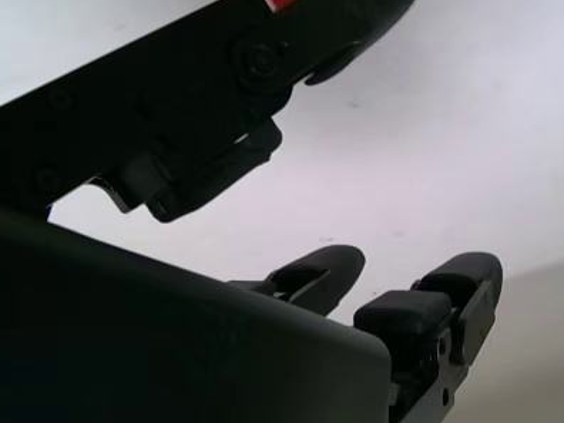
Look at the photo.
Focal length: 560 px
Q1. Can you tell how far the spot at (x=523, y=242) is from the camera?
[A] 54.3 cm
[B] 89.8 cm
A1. [A]

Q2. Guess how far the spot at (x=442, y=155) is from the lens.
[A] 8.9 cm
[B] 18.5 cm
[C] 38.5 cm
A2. [C]

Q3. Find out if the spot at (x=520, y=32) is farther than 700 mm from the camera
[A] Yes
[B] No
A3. [B]

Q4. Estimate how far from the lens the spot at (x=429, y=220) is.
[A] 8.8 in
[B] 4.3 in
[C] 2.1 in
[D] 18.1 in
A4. [D]

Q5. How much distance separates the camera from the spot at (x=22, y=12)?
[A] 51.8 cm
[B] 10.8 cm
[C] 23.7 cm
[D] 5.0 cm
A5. [C]

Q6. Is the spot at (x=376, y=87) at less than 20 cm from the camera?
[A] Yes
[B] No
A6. [B]

